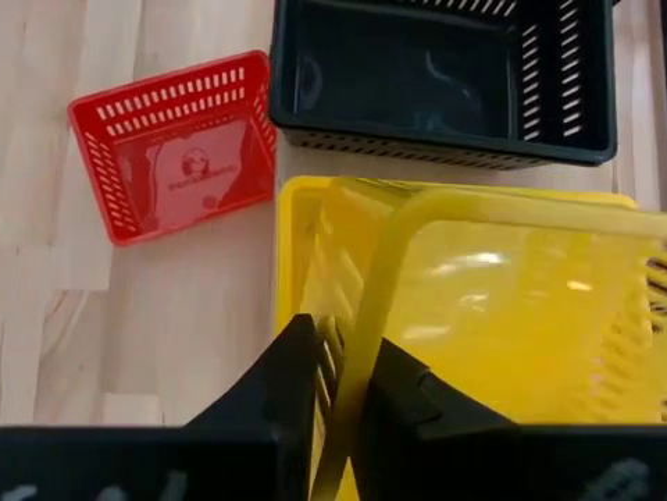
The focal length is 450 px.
Operator: What direction, left or right, puts the gripper in line with the red basket at (175, 138)?
Robot: left
Operator: In this wrist-cam shot, should you move up or down to point straight at the black basket at (463, 82)?
Robot: up
Operator: As seen by the hand camera, should the hand move up or down to line up on the red basket at (175, 138)?
Robot: up
Operator: What lateral offset do the fingertips have to make up to be aligned with the black basket at (463, 82)?
Robot: right: 89 mm
Operator: I'm aiming for the yellow basket at (553, 294): left or right from here?
Robot: right
